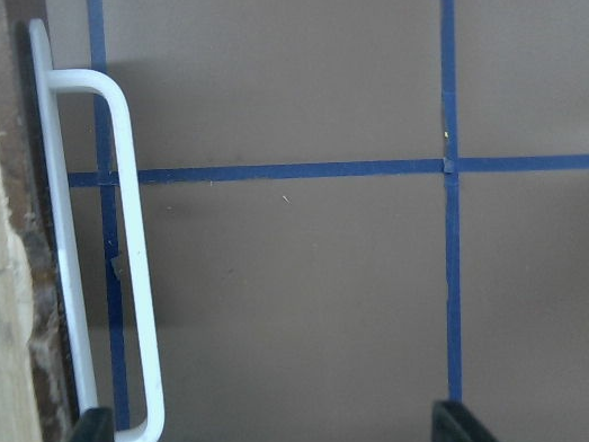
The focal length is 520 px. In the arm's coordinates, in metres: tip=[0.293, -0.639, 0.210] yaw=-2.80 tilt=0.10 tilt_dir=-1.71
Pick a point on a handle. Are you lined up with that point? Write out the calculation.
Handle: pixel (136, 440)
Where the gripper would land: (238, 302)
Gap right in the image ≈ -0.050 m
Gap up in the image ≈ -0.034 m
Image right, in the arm's axes = (cos(yaw), sin(yaw)) = (cos(-2.80), sin(-2.80)) = (-0.942, -0.335)
Image up, in the arm's axes = (-sin(yaw), cos(yaw)) = (0.335, -0.942)
Move = gap right × image right + gap up × image up = -0.050 × (-0.942, -0.335) + (-0.034) × (0.335, -0.942) = (0.036, 0.049) m
Target = tip + move = (0.293, -0.639) + (0.036, 0.049) = (0.329, -0.590) m
Length of the move = √(0.036² + 0.049²) = 0.061 m
Lined up (within 0.02 m)? 0.061 ≥ 0.02, so no
